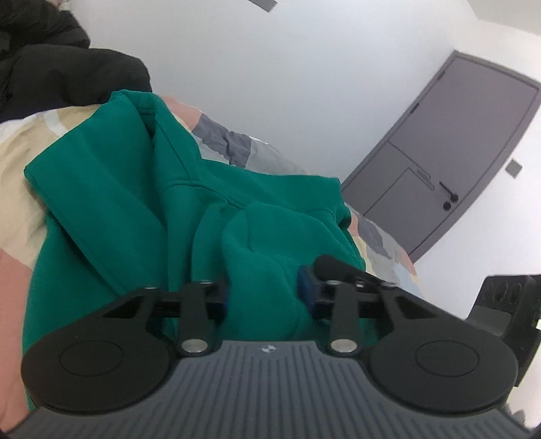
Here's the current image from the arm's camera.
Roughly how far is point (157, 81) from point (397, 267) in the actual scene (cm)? 152.4 centimeters
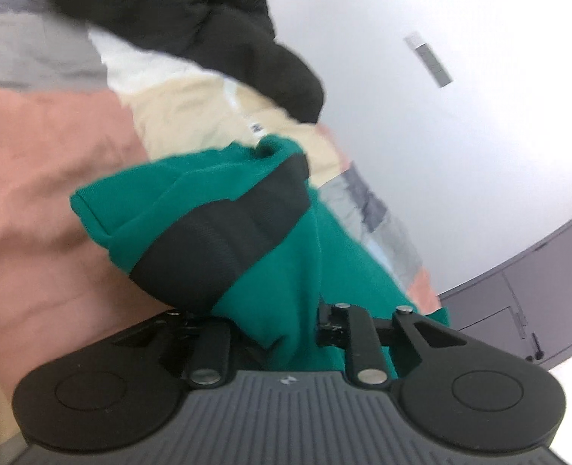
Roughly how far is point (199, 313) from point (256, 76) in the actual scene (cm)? 47.7 centimeters
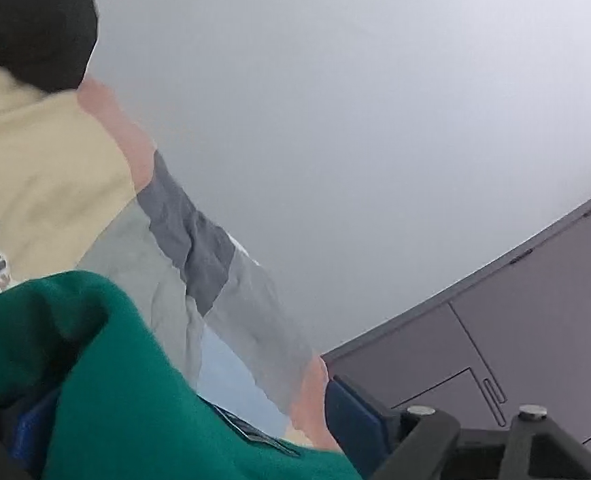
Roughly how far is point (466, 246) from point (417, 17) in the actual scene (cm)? 87.2 centimeters
